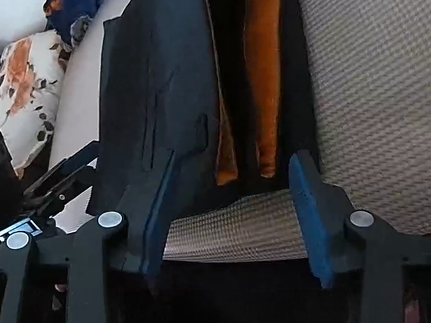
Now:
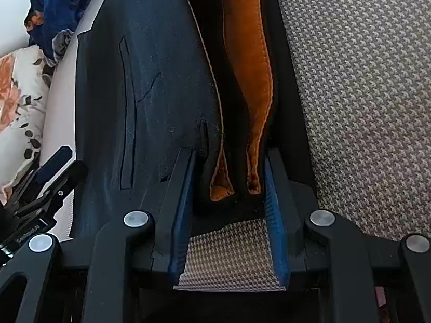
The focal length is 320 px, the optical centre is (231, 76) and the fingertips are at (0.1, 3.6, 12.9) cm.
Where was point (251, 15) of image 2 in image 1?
[270, 18]
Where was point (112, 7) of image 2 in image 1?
[142, 3]
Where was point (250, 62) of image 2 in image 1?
[264, 60]
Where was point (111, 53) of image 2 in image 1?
[136, 45]
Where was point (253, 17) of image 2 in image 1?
[272, 19]
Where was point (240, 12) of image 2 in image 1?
[261, 14]
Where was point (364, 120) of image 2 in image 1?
[366, 105]
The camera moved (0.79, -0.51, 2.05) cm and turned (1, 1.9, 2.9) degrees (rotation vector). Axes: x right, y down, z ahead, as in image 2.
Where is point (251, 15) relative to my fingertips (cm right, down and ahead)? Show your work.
In image 1: (270, 18)
Lens distortion: small
Without the rotation = (270, 18) rotated by (-1, -1.9, -2.9) degrees = (256, 22)
Parallax in y = 22 - 15 = 7 px, too small to triangulate
Estimated depth: about 15.8 cm
Right of the camera = (x - centre x) * depth / focal length = (251 - 231) * 15.8 / 320 = 1.0 cm
Down from the camera = (y - centre y) * depth / focal length = (15 - 76) * 15.8 / 320 = -3.0 cm
From the fingertips = (right, down, depth) - fingertips = (1.0, -3.0, 15.8) - (0.1, 3.6, 12.9) = (0.9, -6.6, 2.9) cm
Between the fingers? no
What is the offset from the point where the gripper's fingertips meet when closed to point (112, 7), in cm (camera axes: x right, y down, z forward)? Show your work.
In image 1: (142, 3)
Lens distortion: too large to triangulate
Estimated depth: about 24.0 cm
Right of the camera: about -9.5 cm
Down from the camera: about -5.6 cm
From the fingertips = (right, down, depth) - fingertips = (-9.5, -5.6, 24.0) - (0.1, 3.6, 12.9) = (-9.6, -9.2, 11.1) cm
Between the fingers? no
